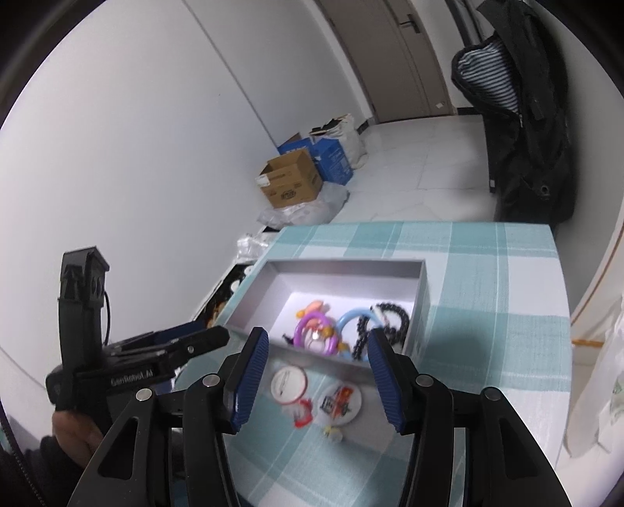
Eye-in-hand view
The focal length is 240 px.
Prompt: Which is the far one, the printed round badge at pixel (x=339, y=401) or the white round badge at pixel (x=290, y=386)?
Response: white round badge

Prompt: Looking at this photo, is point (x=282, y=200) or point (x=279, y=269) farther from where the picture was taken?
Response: point (x=282, y=200)

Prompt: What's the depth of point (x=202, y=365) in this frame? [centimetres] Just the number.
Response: 28.7

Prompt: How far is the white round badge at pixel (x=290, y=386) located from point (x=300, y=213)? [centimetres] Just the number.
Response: 97.4

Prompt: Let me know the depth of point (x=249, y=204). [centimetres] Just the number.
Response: 119.3

